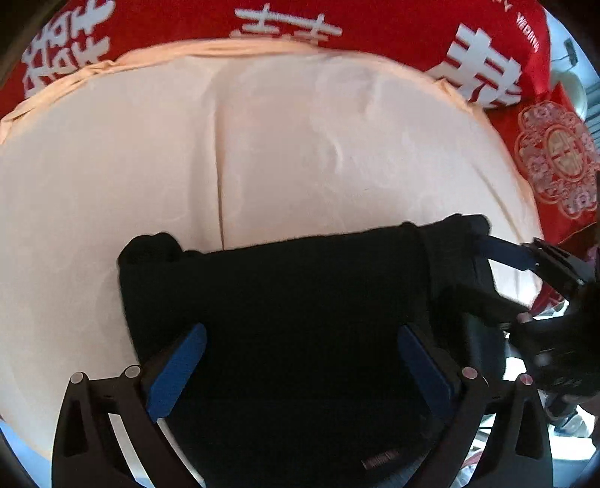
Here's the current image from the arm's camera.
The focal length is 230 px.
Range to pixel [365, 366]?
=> approximately 4.1 in
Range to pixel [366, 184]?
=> approximately 7.7 in
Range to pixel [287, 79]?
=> approximately 7.8 in
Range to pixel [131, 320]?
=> approximately 3.9 in
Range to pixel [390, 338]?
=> approximately 4.2 in
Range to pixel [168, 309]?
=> approximately 4.0 in
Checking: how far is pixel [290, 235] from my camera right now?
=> approximately 6.7 in
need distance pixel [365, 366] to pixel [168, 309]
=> approximately 4.1 in
